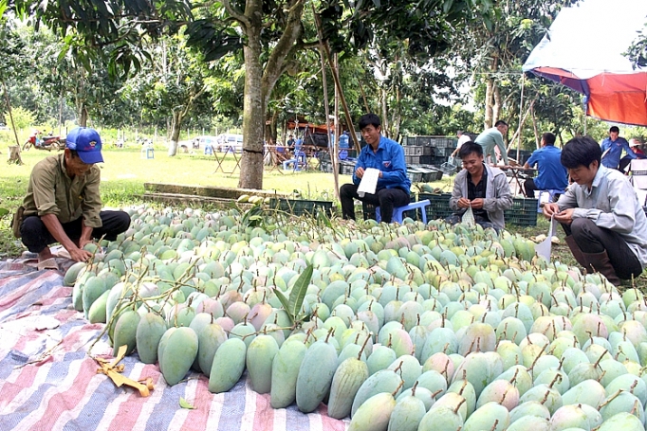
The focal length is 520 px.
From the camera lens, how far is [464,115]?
22828mm

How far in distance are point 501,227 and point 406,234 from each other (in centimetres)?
120

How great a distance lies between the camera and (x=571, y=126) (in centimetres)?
1583

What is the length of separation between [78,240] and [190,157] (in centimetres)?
1741

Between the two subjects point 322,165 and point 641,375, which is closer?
point 641,375

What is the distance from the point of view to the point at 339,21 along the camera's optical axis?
17.5ft

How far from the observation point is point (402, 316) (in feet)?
5.38

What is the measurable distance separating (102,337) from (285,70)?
176 inches

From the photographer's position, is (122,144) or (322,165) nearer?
(322,165)

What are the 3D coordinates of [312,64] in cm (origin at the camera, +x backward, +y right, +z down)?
(-1116, -23, -323)

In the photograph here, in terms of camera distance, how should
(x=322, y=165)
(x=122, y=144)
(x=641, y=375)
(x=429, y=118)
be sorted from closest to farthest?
(x=641, y=375)
(x=322, y=165)
(x=429, y=118)
(x=122, y=144)

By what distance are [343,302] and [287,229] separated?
1269mm

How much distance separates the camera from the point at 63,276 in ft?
8.68

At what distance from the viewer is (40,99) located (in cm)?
2561

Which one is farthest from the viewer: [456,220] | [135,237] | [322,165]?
[322,165]

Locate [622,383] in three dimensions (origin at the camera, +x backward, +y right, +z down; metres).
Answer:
(-1.28, 0.73, 0.41)

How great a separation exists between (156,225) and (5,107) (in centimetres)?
2522

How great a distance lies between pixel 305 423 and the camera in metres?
1.31

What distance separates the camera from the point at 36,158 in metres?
14.6

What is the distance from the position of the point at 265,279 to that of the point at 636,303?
1352 millimetres

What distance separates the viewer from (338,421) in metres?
1.34

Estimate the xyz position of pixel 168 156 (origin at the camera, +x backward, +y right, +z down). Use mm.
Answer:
(-19891, -5918, -2244)

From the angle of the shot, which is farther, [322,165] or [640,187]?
[322,165]
